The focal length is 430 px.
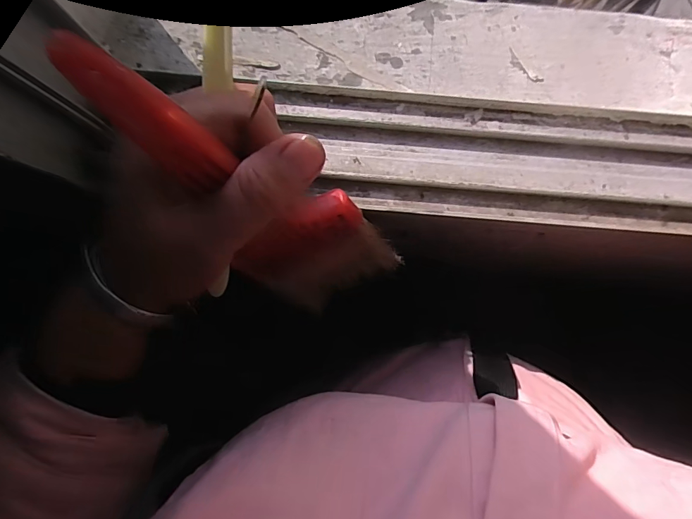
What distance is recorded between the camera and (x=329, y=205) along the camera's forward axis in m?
0.194

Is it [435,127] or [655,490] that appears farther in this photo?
[435,127]

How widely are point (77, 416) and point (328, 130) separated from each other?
189 millimetres

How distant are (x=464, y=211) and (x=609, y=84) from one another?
12.2 cm

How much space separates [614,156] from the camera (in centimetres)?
25.0

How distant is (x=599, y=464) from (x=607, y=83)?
0.693 ft

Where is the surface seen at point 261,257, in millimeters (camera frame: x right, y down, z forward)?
(-40, -1, 204)

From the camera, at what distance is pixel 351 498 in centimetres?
16.3

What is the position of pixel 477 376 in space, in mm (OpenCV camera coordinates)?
(84, 74, 275)

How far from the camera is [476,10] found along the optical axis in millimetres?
259

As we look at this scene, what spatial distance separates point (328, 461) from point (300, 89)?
0.625 ft

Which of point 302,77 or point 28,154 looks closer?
point 28,154

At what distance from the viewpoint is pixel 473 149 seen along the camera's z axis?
0.811 ft

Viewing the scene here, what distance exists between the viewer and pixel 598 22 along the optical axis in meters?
0.261

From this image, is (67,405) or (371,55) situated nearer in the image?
(67,405)

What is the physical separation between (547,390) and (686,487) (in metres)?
0.128

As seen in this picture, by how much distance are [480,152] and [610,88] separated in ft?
0.298

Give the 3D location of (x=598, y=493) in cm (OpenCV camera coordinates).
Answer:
(10.0, 9.3, 17.1)

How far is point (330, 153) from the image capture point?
9.23 inches

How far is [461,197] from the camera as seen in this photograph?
0.780ft

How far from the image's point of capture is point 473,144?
24.7cm
